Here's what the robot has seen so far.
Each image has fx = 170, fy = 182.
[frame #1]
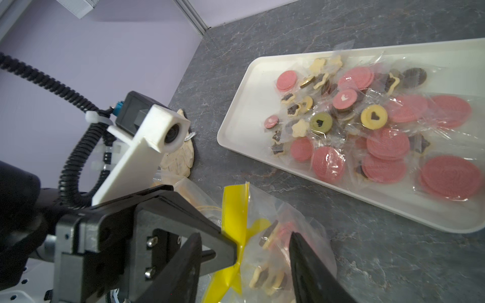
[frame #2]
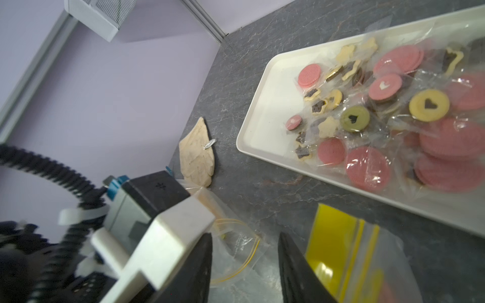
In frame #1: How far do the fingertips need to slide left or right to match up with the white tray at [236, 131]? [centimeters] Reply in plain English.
That's 2.0 cm to the left.

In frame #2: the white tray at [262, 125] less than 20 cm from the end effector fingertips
no

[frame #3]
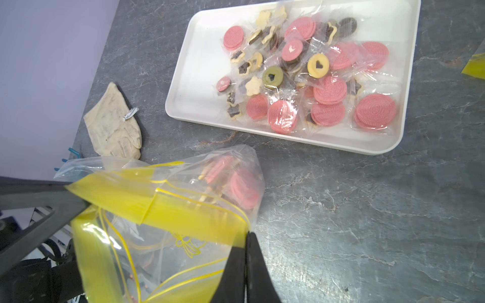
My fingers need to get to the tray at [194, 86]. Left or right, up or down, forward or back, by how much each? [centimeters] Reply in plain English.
It's 10.7 cm to the left, 3.5 cm up and 31.0 cm forward.

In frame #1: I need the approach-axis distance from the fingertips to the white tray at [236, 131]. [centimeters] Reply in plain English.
That'd be 30.7 cm.

